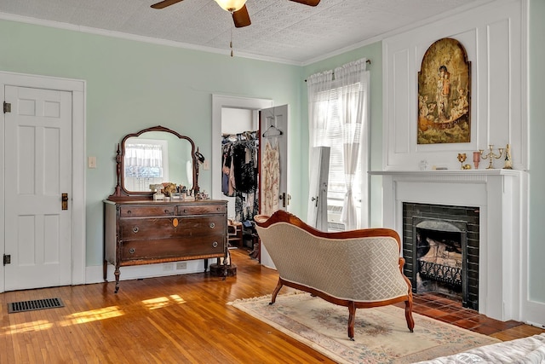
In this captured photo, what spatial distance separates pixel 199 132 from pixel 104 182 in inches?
50.6

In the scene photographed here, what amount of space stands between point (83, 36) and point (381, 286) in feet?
13.2

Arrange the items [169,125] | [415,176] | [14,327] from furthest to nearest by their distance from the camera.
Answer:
[169,125]
[415,176]
[14,327]

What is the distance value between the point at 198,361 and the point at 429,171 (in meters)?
2.68

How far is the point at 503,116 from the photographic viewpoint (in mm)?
4074

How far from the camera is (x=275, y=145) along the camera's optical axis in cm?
603

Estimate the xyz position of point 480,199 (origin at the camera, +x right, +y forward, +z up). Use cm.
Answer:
(181, 412, -15)

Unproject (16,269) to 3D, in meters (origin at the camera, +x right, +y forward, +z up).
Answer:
(-2.59, 4.80, -0.89)

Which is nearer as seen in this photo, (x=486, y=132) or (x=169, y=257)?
(x=486, y=132)

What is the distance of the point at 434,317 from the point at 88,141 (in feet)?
12.7

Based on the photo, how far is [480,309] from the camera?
4086 mm

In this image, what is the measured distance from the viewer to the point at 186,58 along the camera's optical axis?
5.74m

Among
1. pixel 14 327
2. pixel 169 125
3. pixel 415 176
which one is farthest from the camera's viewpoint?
pixel 169 125

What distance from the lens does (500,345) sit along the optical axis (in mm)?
1547

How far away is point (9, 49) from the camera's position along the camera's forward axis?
4719 mm

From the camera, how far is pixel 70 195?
5.06 m

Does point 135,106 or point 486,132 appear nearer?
point 486,132

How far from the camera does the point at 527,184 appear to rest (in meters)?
3.92

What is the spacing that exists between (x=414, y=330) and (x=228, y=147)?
15.9 ft

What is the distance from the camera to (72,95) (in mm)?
5047

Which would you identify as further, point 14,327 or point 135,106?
point 135,106

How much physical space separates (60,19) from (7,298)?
2810 millimetres

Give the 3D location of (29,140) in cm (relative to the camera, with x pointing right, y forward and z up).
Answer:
(-248, 484, 43)
